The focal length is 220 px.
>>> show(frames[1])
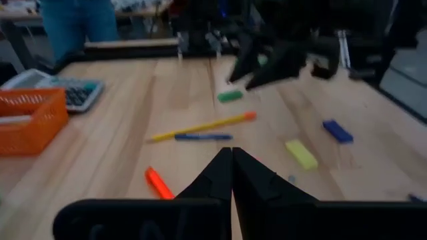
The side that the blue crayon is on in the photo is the right.
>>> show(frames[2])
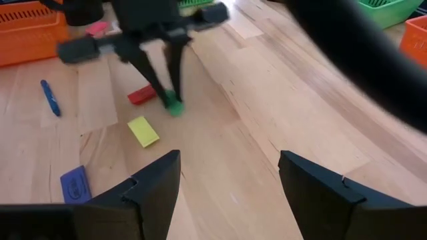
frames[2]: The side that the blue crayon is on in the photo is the left.
